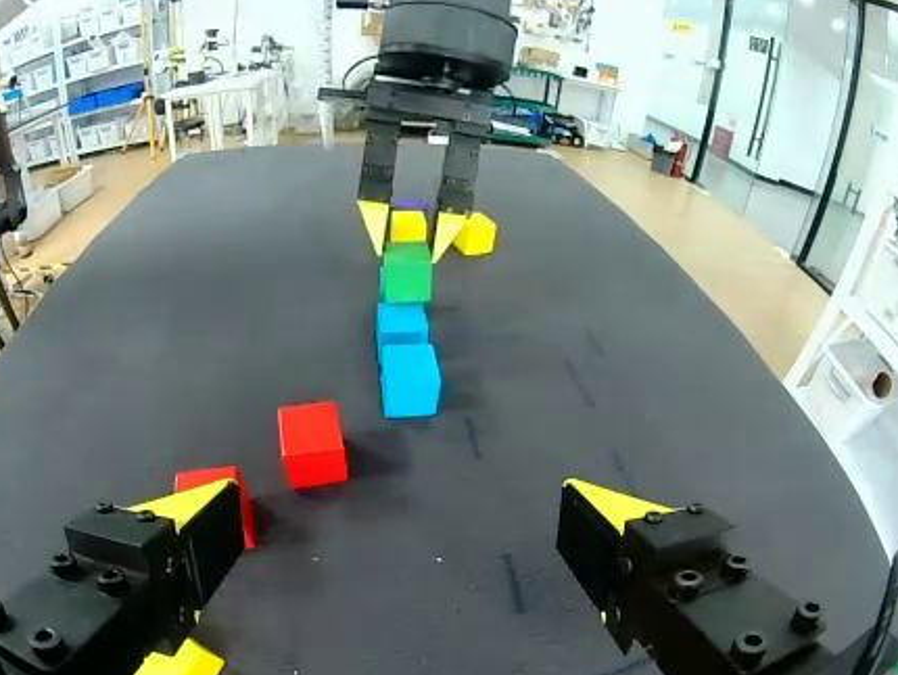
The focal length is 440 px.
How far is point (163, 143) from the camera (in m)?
3.241
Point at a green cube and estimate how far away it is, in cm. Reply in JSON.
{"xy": [406, 272], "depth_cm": 27.4}
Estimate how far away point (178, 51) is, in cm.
182.9
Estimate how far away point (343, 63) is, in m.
3.438
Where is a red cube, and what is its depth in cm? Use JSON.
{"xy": [308, 429], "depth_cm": 20.3}
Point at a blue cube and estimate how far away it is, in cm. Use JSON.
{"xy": [410, 368], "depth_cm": 24.1}
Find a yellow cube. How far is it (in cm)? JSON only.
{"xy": [475, 241], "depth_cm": 40.4}
